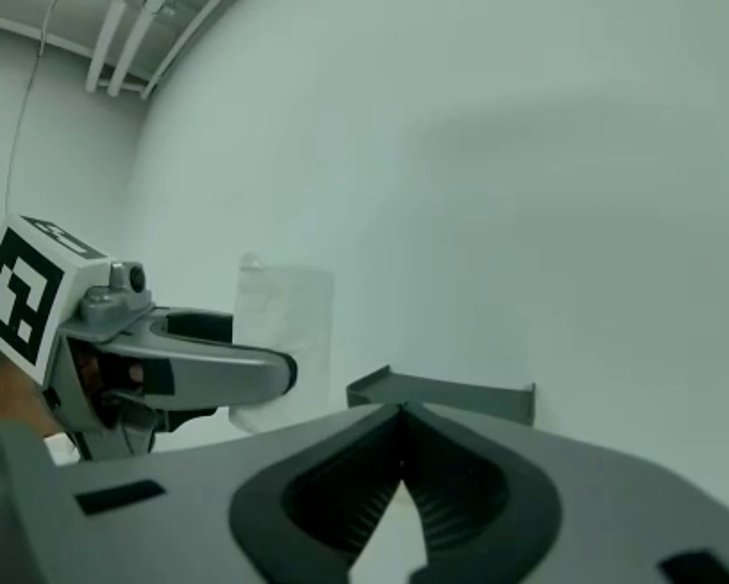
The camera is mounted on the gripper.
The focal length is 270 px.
1. How far back from the point at column 535, row 263 is the point at column 427, row 97 along the optical axis?
Around 64 millimeters.
2. How far back from the roll at pixel column 281, row 304 is the point at column 340, row 65 along the optical axis?
Around 245 millimeters.
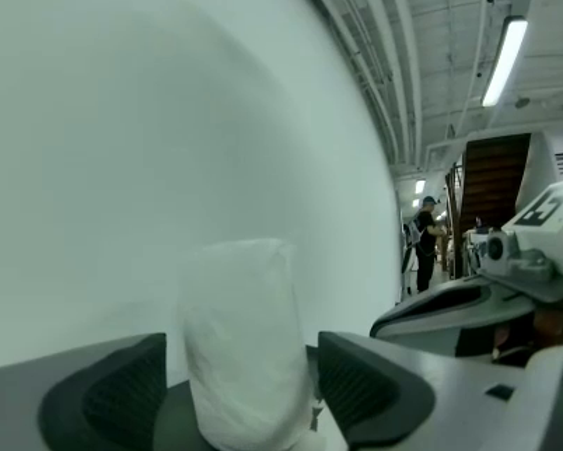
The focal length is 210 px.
3. How far back from the point at column 367, row 343 is the point at column 109, row 116 along the optical axis?
Around 43 millimeters.
